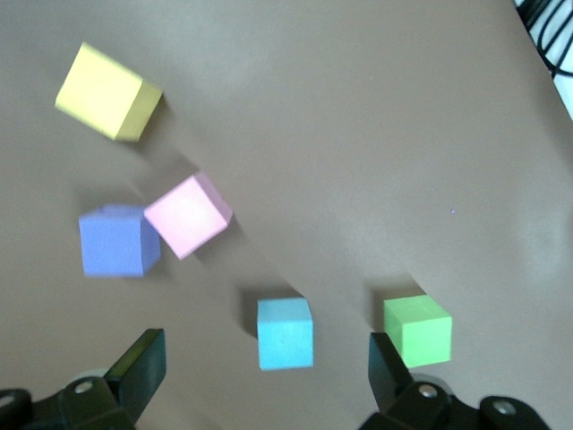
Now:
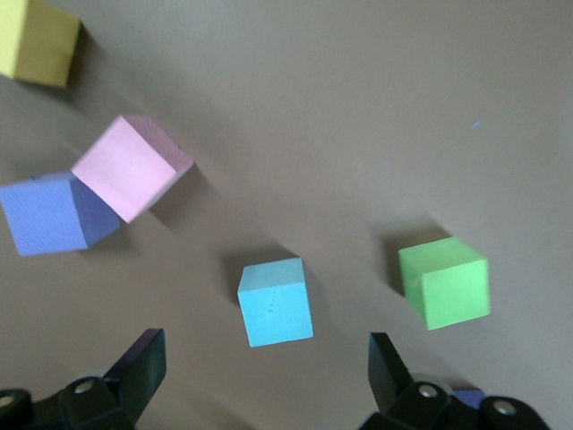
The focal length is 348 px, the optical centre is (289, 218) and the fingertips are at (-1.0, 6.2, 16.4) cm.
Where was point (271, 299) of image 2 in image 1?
[283, 331]
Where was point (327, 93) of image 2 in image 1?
[345, 171]
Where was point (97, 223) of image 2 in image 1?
[150, 255]
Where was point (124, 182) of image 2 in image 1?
[184, 227]
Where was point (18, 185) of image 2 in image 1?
[97, 219]
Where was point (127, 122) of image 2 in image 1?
[196, 181]
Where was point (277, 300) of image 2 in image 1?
[288, 332]
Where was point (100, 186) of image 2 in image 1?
[164, 228]
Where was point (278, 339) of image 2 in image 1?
[285, 365]
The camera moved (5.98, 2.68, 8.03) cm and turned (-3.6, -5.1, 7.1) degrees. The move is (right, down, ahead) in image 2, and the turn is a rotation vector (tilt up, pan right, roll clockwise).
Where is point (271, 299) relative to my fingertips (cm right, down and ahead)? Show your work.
Same point in image 1: (283, 331)
Lens distortion: small
With the camera's turn undone = (283, 331) rotated by (3.6, 5.1, -7.1) degrees = (326, 306)
Shift in x = 326 - 271 = 55 px
Pixels from centre = 326 - 289 = 37 px
Depth = (focal length × move right - pixels from centre × move ahead) / shift = (348 × 5.98 - 37 × 8.03) / 55 = (2081.04 - 297.11) / 55 = 1783.93 / 55 = 32.4 cm
Right of the camera = (x - centre x) × depth / focal length = (271 - 289) × 32.4 / 348 = -1.7 cm
Down from the camera = (y - centre y) × depth / focal length = (299 - 218) × 32.4 / 348 = 7.5 cm
Offset = (right, down, depth) - fingertips = (-1.7, 7.5, 32.4) - (-1.0, 6.2, 16.4) = (-0.7, 1.3, 16.0) cm
Would closing now pinch that exact spot? no
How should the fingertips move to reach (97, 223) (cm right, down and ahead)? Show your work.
Same point in image 1: (150, 255)
Lens distortion: small
With the camera's turn undone = (150, 255) rotated by (3.6, 5.1, -7.1) degrees = (189, 247)
Shift in x = 189 - 97 = 92 px
Pixels from centre = 189 - 289 = -100 px
Depth = (focal length × move right - pixels from centre × move ahead) / shift = (348 × 5.98 - (-100) × 8.03) / 92 = (2081.04 - (-803)) / 92 = 2884.04 / 92 = 31.3 cm
Right of the camera = (x - centre x) × depth / focal length = (97 - 289) × 31.3 / 348 = -17.3 cm
Down from the camera = (y - centre y) × depth / focal length = (223 - 218) × 31.3 / 348 = 0.4 cm
Offset = (right, down, depth) - fingertips = (-17.3, 0.4, 31.3) - (-1.0, 6.2, 16.4) = (-16.3, -5.8, 14.9) cm
Would closing now pinch that exact spot? no
